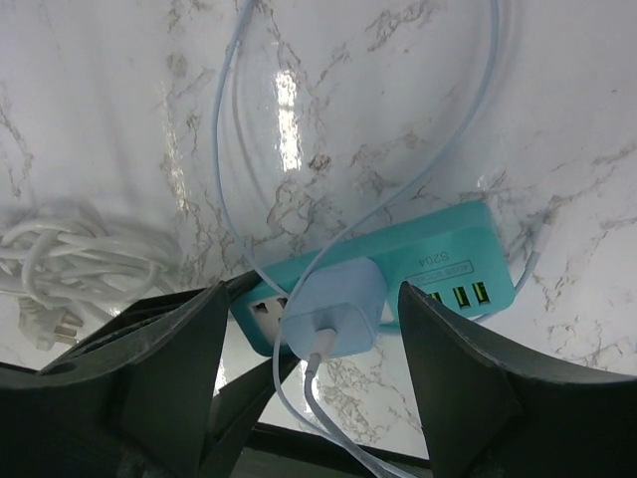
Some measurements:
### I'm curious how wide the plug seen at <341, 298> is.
The plug seen at <341, 298> is approximately 5.1 centimeters in width.

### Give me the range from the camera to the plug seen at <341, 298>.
In this image, the depth of the plug seen at <341, 298> is roughly 16.9 centimeters.

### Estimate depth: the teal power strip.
The depth of the teal power strip is 18.9 centimeters.

